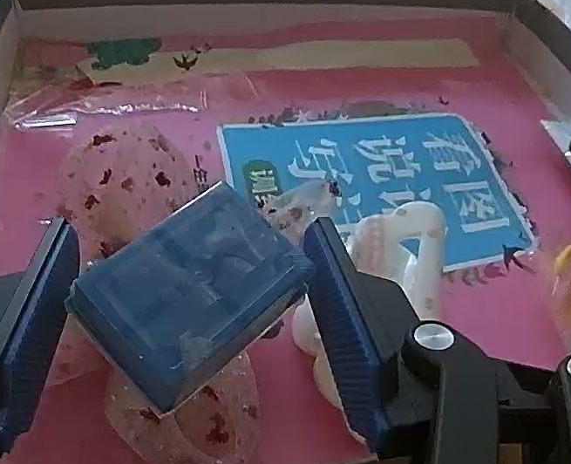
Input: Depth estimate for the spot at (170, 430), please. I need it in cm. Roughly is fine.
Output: 12
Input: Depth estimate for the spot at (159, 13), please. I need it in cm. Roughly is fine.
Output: 25
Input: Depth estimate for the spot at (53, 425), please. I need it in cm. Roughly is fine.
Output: 13
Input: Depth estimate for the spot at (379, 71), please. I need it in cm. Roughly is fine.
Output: 27
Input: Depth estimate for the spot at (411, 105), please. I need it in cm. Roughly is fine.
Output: 25
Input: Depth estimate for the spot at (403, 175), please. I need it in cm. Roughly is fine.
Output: 22
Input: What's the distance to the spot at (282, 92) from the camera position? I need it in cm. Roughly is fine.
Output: 24
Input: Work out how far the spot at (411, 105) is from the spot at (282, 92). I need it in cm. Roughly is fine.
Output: 6
